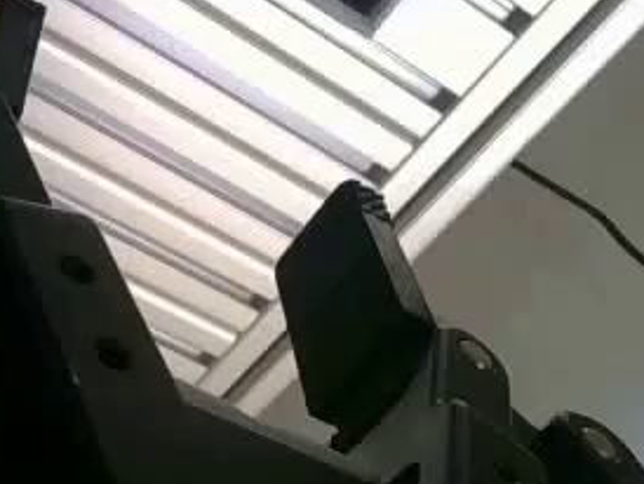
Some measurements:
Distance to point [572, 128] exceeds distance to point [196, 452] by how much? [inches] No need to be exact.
41 inches.
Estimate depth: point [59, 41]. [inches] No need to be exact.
13 inches.
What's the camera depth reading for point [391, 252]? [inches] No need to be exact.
6 inches.
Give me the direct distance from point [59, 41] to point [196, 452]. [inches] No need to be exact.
11 inches.
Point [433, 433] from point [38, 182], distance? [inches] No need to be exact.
2 inches.
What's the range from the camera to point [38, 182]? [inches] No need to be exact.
4 inches.
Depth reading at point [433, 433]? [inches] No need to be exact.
4 inches.
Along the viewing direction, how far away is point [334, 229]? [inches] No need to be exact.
6 inches.
